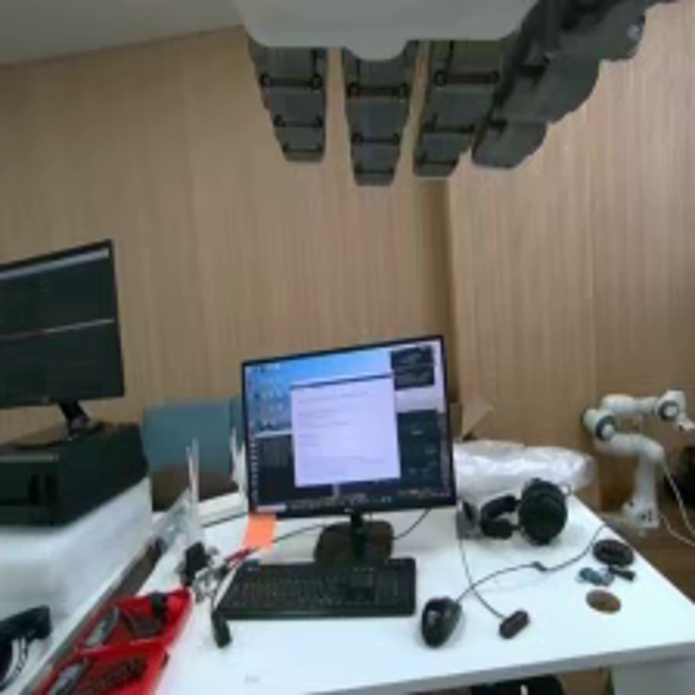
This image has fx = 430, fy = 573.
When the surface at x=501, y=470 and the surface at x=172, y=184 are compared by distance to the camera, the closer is the surface at x=501, y=470.
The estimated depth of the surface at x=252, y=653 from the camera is 0.813 meters.
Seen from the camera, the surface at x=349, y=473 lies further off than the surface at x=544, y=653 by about 0.352 meters.
